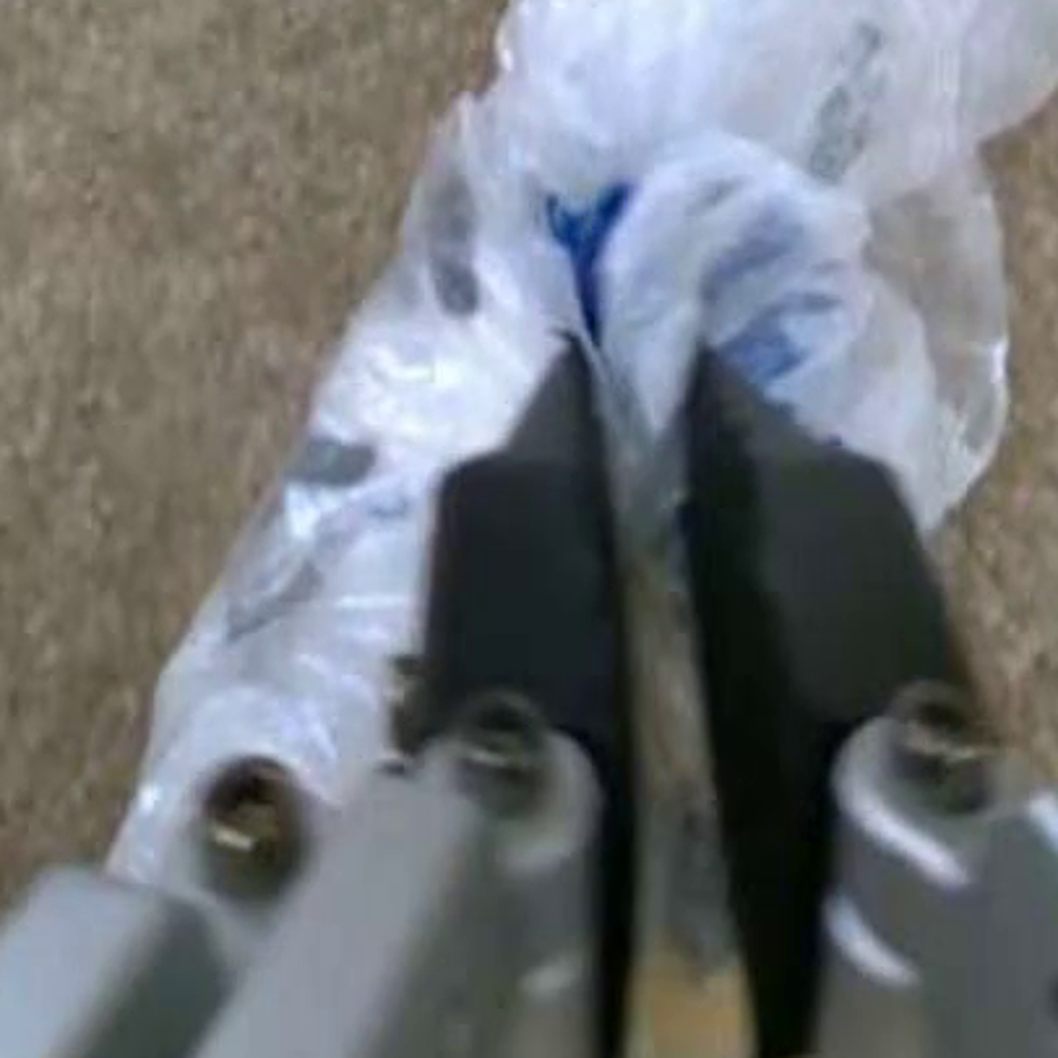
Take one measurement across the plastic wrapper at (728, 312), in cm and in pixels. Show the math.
Real span ~ 7.5 cm
Edge pixels: (428, 162), (994, 446)
Apparent span = sqrt((994 - 428)**2 + (446 - 162)**2) = 633 px
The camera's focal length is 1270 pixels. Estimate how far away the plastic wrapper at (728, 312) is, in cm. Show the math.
Depth = focal length * real span / apparent span = 1270 * 7.5 / 633 = 15.0 cm
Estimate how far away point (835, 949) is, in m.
0.090
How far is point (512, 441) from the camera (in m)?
0.128
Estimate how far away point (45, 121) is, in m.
0.184
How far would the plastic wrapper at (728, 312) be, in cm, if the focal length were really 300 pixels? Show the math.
Depth = focal length * real span / apparent span = 300 * 7.5 / 633 = 3.6 cm
